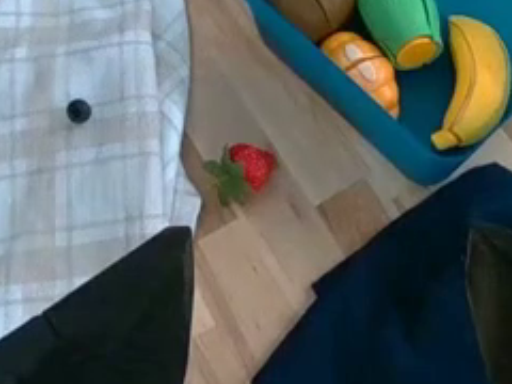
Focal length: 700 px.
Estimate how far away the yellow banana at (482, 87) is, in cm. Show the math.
Real size ≈ 3.4 cm
Edges: (454, 83), (509, 91)
Size in pixels = √((509 - 454)² + (91 - 83)²) = 56 px
Depth = focal length · real size / size in pixels = 700 · 3.4 / 56 = 42.5 cm
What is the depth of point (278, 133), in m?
0.461
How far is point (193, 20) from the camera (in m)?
0.498
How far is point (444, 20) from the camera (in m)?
0.488
